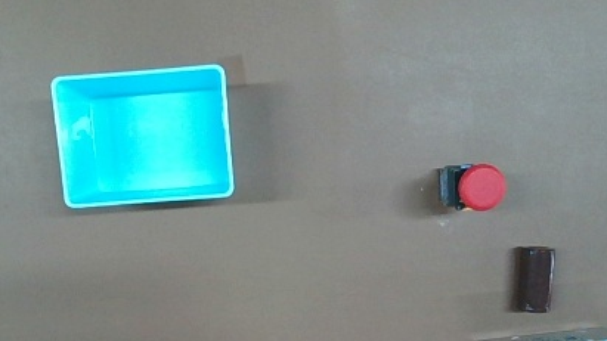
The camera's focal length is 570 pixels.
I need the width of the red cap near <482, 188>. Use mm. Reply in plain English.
The red cap near <482, 188> measures 40 mm across.

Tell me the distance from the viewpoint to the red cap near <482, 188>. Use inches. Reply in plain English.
The range from the camera to the red cap near <482, 188> is 19 in.

